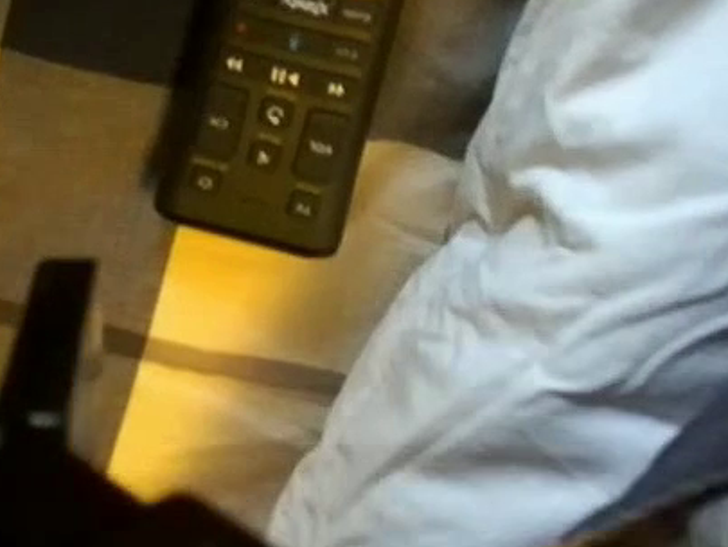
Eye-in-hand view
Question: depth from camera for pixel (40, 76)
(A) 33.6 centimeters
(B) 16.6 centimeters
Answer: (A) 33.6 centimeters

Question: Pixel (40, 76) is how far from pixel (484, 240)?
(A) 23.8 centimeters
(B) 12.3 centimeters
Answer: (B) 12.3 centimeters

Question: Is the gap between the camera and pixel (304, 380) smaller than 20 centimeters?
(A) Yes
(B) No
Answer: (B) No

